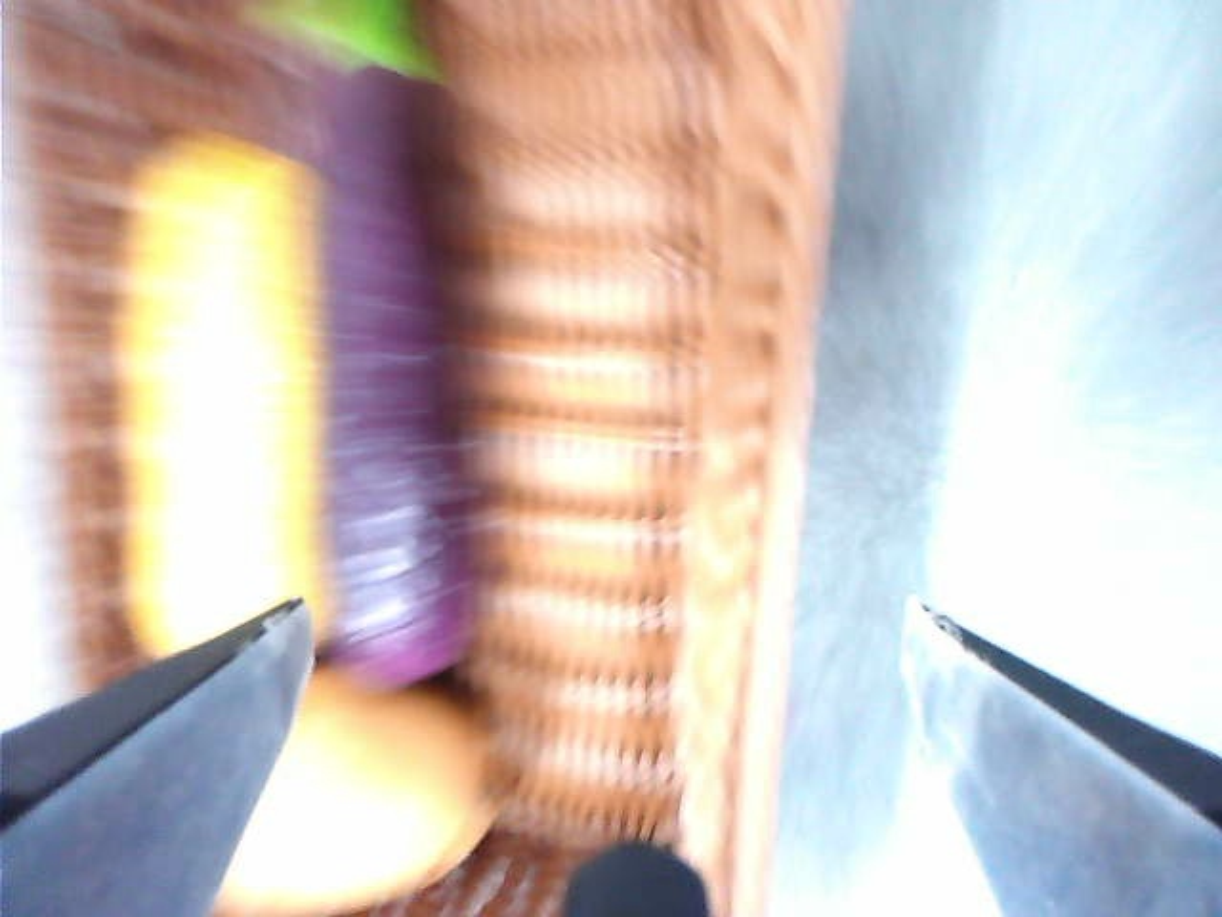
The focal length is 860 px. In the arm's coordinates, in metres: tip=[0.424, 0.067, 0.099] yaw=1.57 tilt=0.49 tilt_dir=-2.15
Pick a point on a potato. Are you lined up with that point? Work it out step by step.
Potato: pixel (363, 803)
Spot straight below the gripper: (754, 533)
Offset right in the picture ≈ -0.012 m
Offset up in the picture ≈ -0.009 m
Picture right, in the arm's axes = (cos(yaw), sin(yaw)) = (cos(1.57), sin(1.57)) = (0.001, 1.000)
Picture up, in the arm's axes = (-sin(yaw), cos(yaw)) = (-1.000, 0.001)
Move = offset right × picture right + offset up × picture up = -0.012 × (0.001, 1.000) + (-0.009) × (-1.000, 0.001) = (0.009, -0.012) m
Target = tip + move = (0.424, 0.067) + (0.009, -0.012) = (0.433, 0.055) m
Length of the move = √(0.009² + (-0.012)²) = 0.015 m
Lined up (within 0.02 m)? 0.015 < 0.02, so yes
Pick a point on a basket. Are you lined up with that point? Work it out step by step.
Basket: pixel (611, 478)
Spot straight below the gripper: (754, 533)
Offset right in the picture ≈ -0.036 m
Offset up in the picture ≈ 0.011 m
Picture right, in the arm's axes = (cos(yaw), sin(yaw)) = (cos(1.57), sin(1.57)) = (0.001, 1.000)
Picture up, in the arm's axes = (-sin(yaw), cos(yaw)) = (-1.000, 0.001)
Move = offset right × picture right + offset up × picture up = -0.036 × (0.001, 1.000) + 0.011 × (-1.000, 0.001) = (-0.011, -0.036) m
Target = tip + move = (0.424, 0.067) + (-0.011, -0.036) = (0.413, 0.031) m
Length of the move = √((-0.011)² + (-0.036)²) = 0.038 m
Lined up (within 0.02 m)? 0.038 ≥ 0.02, so no
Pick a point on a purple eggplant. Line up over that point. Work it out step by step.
Purple eggplant: pixel (392, 383)
Spot straight below the gripper: (754, 533)
Offset right in the picture ≈ -0.071 m
Offset up in the picture ≈ 0.035 m
Picture right, in the arm's axes = (cos(yaw), sin(yaw)) = (cos(1.57), sin(1.57)) = (0.001, 1.000)
Picture up, in the arm's axes = (-sin(yaw), cos(yaw)) = (-1.000, 0.001)
Move = offset right × picture right + offset up × picture up = -0.071 × (0.001, 1.000) + 0.035 × (-1.000, 0.001) = (-0.035, -0.071) m
Target = tip + move = (0.424, 0.067) + (-0.035, -0.071) = (0.389, -0.004) m
Length of the move = √((-0.035)² + (-0.071)²) = 0.079 m
Lined up already (within 0.02 m)? 0.079 ≥ 0.02, so no
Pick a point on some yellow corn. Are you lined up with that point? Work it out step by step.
Yellow corn: pixel (220, 383)
Spot straight below the gripper: (754, 533)
Offset right in the picture ≈ -0.118 m
Offset up in the picture ≈ 0.034 m
Picture right, in the arm's axes = (cos(yaw), sin(yaw)) = (cos(1.57), sin(1.57)) = (0.001, 1.000)
Picture up, in the arm's axes = (-sin(yaw), cos(yaw)) = (-1.000, 0.001)
Move = offset right × picture right + offset up × picture up = -0.118 × (0.001, 1.000) + 0.034 × (-1.000, 0.001) = (-0.034, -0.118) m
Target = tip + move = (0.424, 0.067) + (-0.034, -0.118) = (0.390, -0.051) m
Length of the move = √((-0.034)² + (-0.118)²) = 0.123 m
Lined up (within 0.02 m)? 0.123 ≥ 0.02, so no
